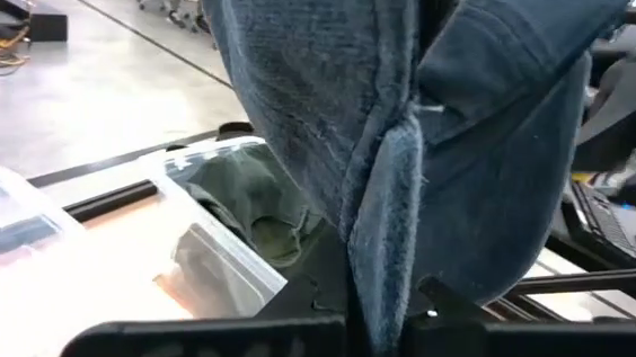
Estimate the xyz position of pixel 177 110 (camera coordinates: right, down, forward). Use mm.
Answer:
(-1114, -536, 2907)

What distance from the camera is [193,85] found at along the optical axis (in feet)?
11.267

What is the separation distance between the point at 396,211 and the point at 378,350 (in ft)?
0.084

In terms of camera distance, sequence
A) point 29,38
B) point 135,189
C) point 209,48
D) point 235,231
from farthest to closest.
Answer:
point 209,48 > point 29,38 > point 135,189 > point 235,231

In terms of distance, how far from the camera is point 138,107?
273.5cm

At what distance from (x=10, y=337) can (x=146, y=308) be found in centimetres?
11.7

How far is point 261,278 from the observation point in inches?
12.33

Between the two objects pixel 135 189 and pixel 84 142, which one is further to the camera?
pixel 84 142

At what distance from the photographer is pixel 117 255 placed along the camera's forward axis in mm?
459

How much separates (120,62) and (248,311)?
11.786 ft

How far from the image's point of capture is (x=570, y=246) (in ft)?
2.761

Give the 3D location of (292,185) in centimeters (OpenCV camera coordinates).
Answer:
(-3.2, 0.9, 46.2)

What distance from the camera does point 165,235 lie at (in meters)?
0.511

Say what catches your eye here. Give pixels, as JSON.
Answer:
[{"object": "denim hat", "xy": [432, 122]}]

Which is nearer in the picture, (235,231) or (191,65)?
(235,231)

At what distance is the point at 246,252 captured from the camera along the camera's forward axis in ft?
1.068

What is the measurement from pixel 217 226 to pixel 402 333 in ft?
0.977

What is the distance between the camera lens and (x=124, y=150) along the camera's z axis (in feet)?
7.397
